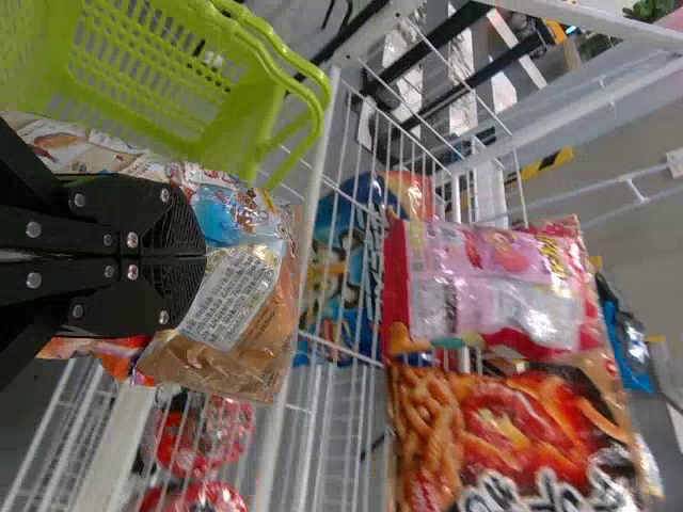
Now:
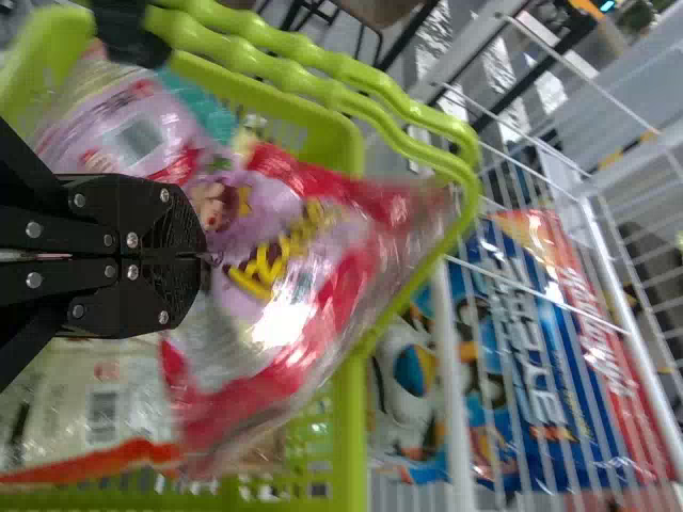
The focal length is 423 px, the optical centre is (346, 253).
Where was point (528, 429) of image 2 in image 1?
[367, 323]
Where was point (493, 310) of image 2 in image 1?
[365, 241]
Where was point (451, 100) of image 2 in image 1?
[410, 83]
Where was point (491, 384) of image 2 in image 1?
[349, 291]
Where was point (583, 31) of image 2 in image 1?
[528, 46]
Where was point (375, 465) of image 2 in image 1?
hidden
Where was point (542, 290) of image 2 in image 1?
hidden
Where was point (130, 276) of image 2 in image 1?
on the gripper
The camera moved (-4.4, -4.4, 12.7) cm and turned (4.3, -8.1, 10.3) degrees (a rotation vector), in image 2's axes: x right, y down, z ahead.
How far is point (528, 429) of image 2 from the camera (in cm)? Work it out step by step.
In image 1: (367, 323)
Lens distortion: small
With the camera's turn undone = (367, 323) rotated by (-4.3, 8.1, -10.3) degrees = (444, 347)
Parallax in x = 444 - 528 = -84 px
Pixels from centre = 444 - 346 = 98 px
Depth = (focal length * move right - pixels from centre * move ahead) / parallax = (423 * (-4.4) - 98 * 12.7) / (-84) = (-1861.2 - 1244.6) / (-84) = -3105.8 / (-84) = 37.0 cm
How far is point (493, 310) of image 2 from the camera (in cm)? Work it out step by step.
In image 1: (365, 241)
Lens distortion: small
With the camera's turn undone = (365, 241) rotated by (-4.3, 8.1, -10.3) degrees = (426, 264)
Parallax in x = 426 - 493 = -67 px
Pixels from centre = 426 - 346 = 80 px
Depth = (focal length * move right - pixels from centre * move ahead) / parallax = (423 * (-4.4) - 80 * 12.7) / (-67) = (-1861.2 - 1016) / (-67) = -2877.2 / (-67) = 42.9 cm
